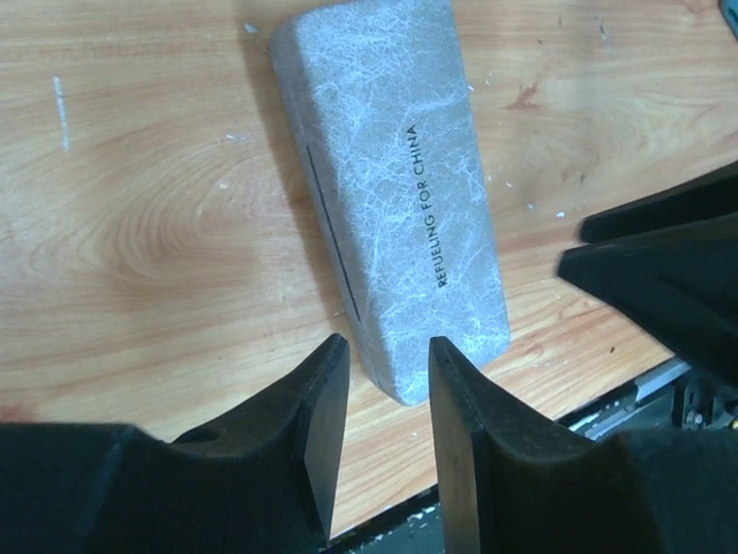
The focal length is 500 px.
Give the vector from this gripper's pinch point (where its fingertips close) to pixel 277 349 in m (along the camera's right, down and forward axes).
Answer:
(-0.045, 0.011, 0.068)

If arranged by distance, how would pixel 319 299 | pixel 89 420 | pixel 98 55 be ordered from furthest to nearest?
pixel 319 299 → pixel 89 420 → pixel 98 55

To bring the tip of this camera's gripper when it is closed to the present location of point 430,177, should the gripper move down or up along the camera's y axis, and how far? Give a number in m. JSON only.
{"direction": "up", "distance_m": 0.059}

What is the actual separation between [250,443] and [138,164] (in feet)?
0.458

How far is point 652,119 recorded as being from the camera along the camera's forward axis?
1.022 ft

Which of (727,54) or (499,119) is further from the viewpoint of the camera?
(727,54)

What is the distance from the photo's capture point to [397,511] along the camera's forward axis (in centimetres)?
27.3

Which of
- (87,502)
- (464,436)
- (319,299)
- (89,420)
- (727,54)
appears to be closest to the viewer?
(87,502)

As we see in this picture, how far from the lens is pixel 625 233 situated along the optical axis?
200 millimetres

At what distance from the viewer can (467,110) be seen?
19.8cm

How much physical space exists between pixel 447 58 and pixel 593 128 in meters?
0.141

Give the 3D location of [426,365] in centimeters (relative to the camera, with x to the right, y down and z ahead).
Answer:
(2.5, 3.8, 21.5)

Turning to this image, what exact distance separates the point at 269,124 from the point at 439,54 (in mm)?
70

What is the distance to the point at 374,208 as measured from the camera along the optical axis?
0.187 metres

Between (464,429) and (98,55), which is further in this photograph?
(98,55)

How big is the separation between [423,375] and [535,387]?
125 millimetres

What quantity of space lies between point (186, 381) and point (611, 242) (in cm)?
17.5

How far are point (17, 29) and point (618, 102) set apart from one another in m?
0.293

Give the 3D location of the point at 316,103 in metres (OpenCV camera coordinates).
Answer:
(-0.018, -0.059, 0.171)

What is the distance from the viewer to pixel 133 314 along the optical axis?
0.610 feet

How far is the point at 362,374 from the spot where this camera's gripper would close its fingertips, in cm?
9.7

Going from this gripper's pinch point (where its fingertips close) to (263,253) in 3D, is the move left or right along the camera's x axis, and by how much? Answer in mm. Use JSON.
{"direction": "left", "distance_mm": 48}

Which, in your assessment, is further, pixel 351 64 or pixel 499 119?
pixel 499 119

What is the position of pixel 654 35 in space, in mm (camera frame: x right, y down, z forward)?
(175, -148, 297)

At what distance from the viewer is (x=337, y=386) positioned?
0.406 feet

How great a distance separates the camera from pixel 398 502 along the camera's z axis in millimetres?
273

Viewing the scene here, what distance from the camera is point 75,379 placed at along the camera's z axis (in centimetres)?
18.1
